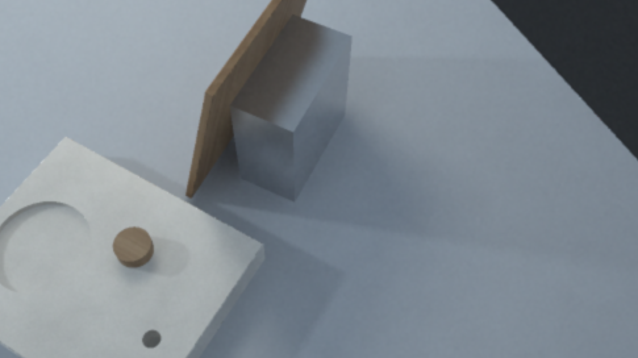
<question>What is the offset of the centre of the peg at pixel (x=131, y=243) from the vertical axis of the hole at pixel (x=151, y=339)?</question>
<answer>1.9 inches</answer>
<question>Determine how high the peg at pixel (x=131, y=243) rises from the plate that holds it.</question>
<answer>0.3 inches</answer>
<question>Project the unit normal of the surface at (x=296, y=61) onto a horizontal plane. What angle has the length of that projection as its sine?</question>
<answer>0 degrees</answer>
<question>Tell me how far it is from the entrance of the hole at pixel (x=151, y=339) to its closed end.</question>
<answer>0.5 inches</answer>
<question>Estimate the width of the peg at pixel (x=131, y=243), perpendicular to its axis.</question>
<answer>0.8 inches</answer>
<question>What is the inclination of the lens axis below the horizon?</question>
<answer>60 degrees</answer>
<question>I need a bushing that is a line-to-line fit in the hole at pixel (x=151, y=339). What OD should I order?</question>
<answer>0.4 inches</answer>
